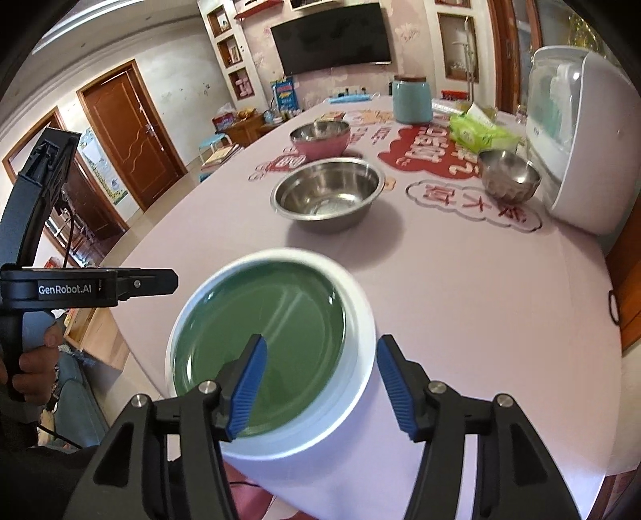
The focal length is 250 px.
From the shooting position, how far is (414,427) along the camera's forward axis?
0.210ft

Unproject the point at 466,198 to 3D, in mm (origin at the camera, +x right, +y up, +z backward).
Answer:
(215, 115, -307)

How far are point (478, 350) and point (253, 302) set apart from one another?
0.716 feet

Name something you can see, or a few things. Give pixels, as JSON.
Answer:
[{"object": "small bowl", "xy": [508, 174]}]

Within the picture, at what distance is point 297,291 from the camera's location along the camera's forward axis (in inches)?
8.74

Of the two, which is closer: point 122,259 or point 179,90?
point 122,259

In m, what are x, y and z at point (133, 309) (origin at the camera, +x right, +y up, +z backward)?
(-0.312, -0.057, -0.315)

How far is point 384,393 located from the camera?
18.1cm

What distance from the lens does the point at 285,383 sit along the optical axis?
17.1 centimetres

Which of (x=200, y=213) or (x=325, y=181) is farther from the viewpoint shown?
(x=200, y=213)

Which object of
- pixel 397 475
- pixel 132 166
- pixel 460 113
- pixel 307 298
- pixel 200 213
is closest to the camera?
pixel 397 475

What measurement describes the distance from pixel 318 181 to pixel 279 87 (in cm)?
250.1

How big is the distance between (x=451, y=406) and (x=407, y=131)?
0.609 metres

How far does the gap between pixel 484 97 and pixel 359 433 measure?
2198 mm

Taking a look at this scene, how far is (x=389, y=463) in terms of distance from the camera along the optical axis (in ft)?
0.466

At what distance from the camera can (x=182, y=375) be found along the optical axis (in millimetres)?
195

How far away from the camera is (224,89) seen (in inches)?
116.51

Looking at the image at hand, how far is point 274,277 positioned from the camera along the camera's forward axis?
0.788ft
